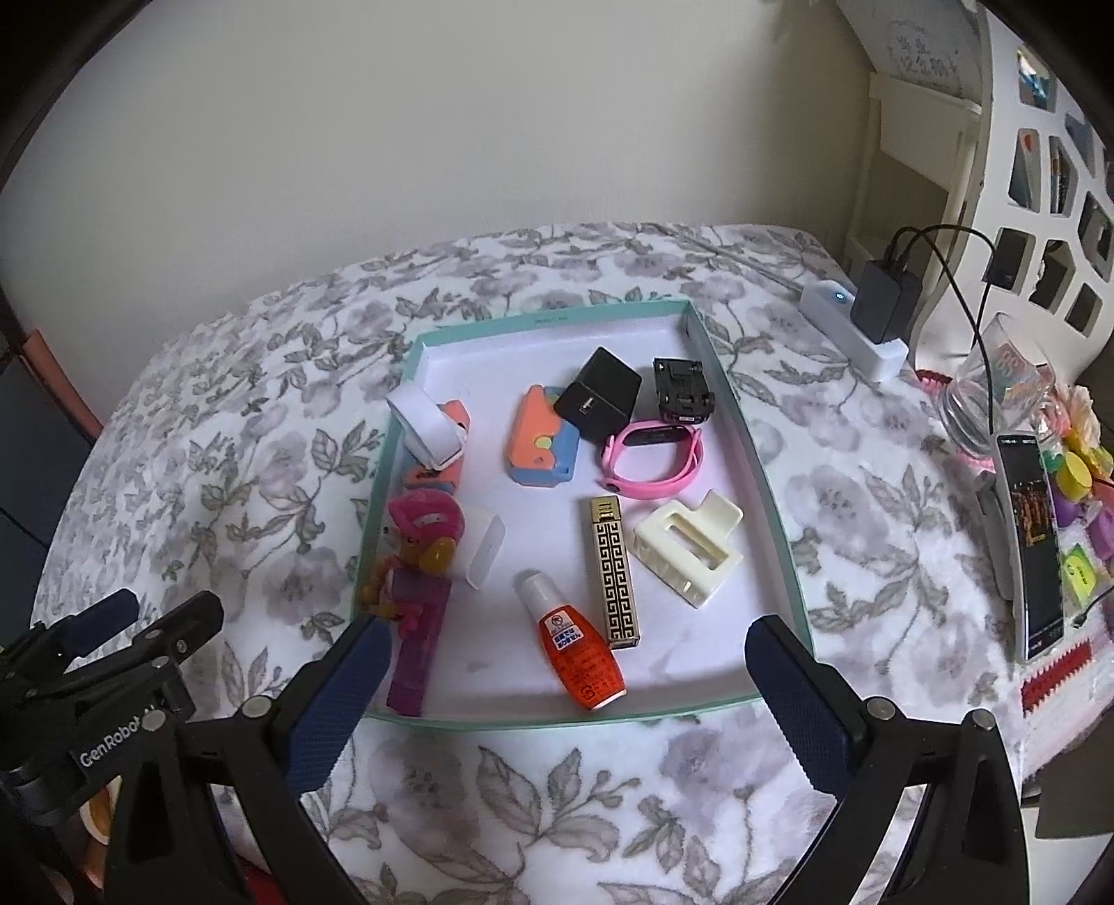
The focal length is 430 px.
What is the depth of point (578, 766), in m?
0.178
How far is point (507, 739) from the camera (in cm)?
18.9
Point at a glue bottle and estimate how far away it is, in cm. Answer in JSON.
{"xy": [579, 651], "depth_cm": 19.0}
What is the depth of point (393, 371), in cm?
35.8
